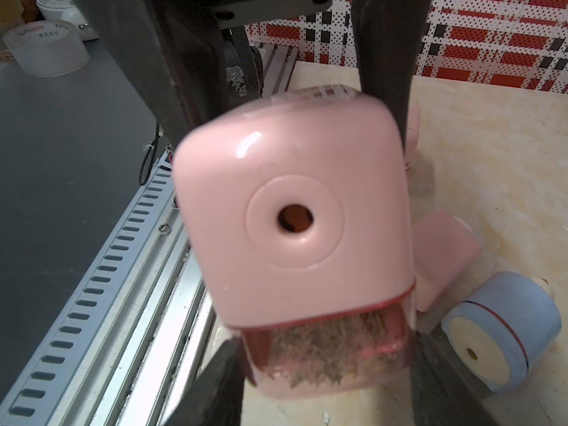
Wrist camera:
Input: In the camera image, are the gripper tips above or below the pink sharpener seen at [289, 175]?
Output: below
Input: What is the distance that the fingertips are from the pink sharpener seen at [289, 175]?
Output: 2.4 in
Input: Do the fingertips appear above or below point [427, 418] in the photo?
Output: above
